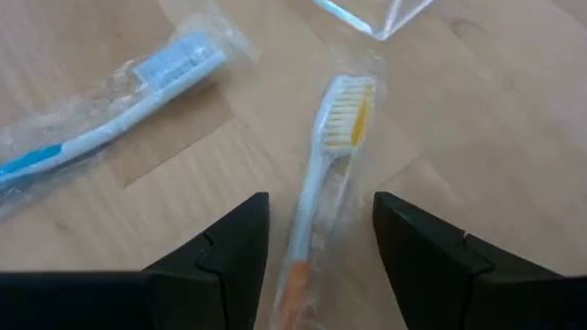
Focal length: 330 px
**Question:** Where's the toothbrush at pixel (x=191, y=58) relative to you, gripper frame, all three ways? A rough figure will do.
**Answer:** left: 5 centimeters, up: 4 centimeters, forward: 4 centimeters

